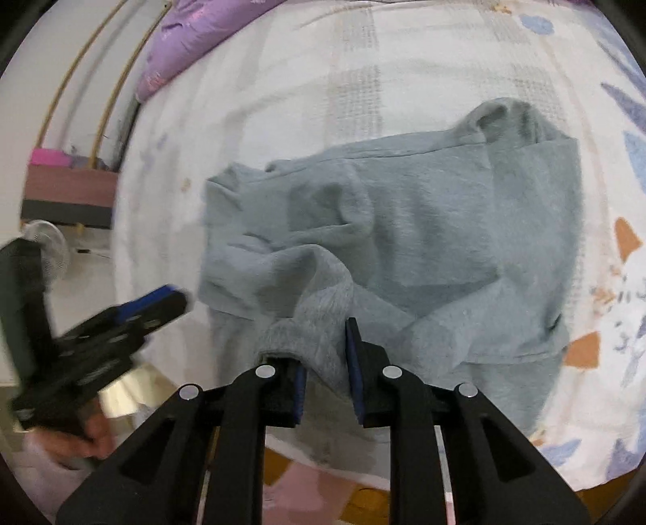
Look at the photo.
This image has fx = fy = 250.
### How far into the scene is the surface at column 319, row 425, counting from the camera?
23.2 cm

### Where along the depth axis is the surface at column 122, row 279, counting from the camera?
57.5 cm

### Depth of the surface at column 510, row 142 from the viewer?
14.1 cm

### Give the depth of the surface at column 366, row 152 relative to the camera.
20.4 cm

